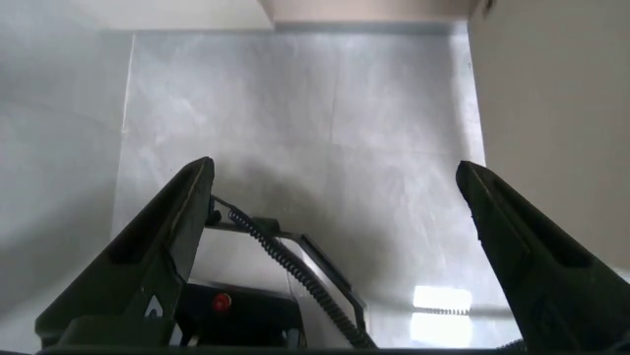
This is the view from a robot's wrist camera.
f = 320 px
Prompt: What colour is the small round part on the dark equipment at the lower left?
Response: It is red.

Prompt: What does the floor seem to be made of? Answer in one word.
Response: Tile

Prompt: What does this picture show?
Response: A view looking down past two dark gripper fingers at a grey tiled floor, with a black coiled cable and some dark equipment near the bottom.

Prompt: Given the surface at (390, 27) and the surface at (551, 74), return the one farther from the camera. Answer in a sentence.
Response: The surface at (390, 27) is further away.

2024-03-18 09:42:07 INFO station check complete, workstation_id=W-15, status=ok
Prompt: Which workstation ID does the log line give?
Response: The workstation ID is W-15.

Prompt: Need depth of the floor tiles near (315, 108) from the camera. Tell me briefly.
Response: Close to 30.7 in.

